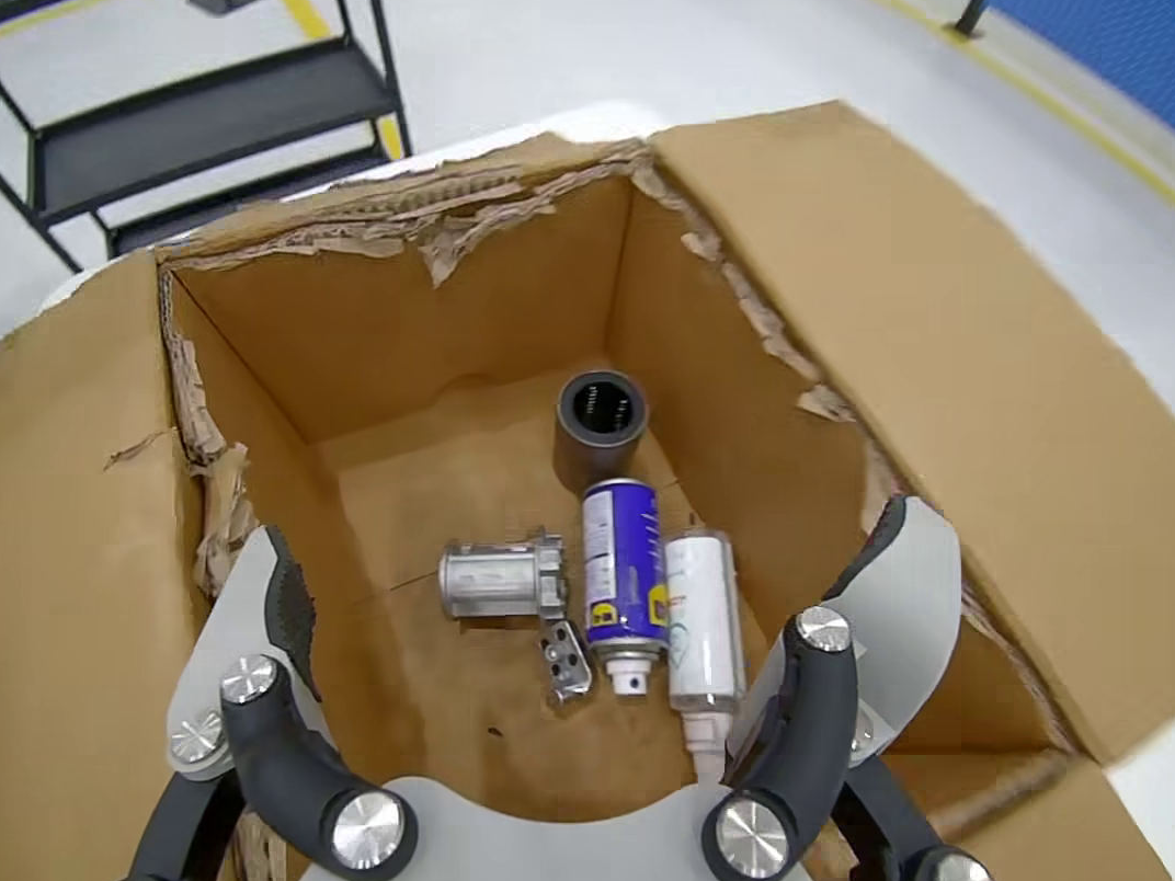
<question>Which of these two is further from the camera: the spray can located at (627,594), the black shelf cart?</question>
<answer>the black shelf cart</answer>
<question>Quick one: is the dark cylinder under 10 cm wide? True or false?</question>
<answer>true</answer>
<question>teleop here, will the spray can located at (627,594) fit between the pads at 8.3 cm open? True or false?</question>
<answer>true</answer>
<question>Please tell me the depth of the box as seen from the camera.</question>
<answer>approximately 30.2 cm</answer>
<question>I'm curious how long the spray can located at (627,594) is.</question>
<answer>approximately 11.3 cm</answer>
